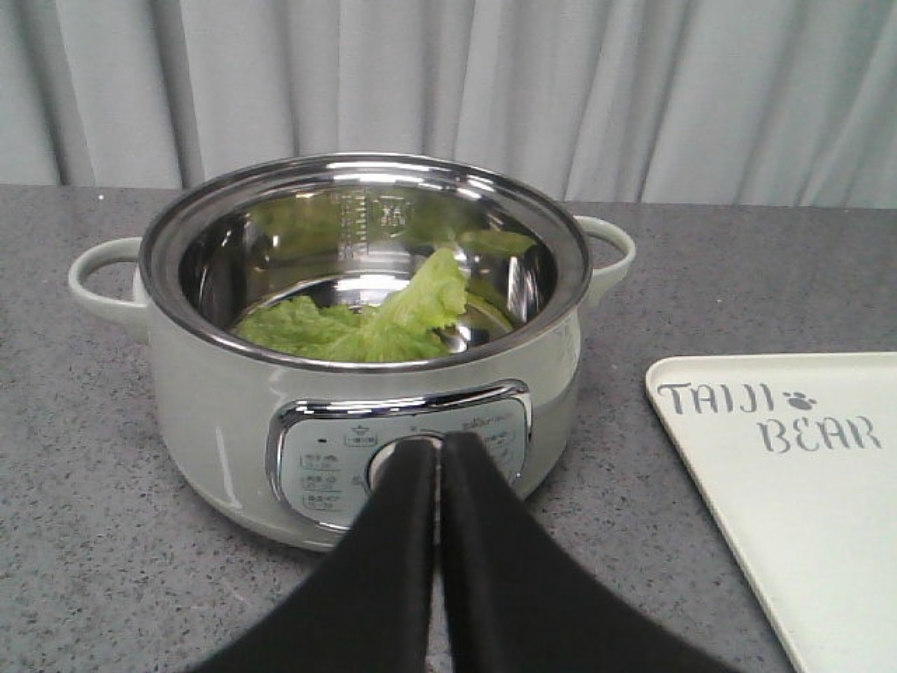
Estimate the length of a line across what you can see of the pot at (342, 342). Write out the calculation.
Real size: about 25.8 cm
Endpoints: (156, 392), (628, 267)
Size in the image = sqrt((628 - 156)^2 + (392 - 267)^2) = 488 px
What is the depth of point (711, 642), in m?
0.33
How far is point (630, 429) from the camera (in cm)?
45.4
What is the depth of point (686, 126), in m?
0.72
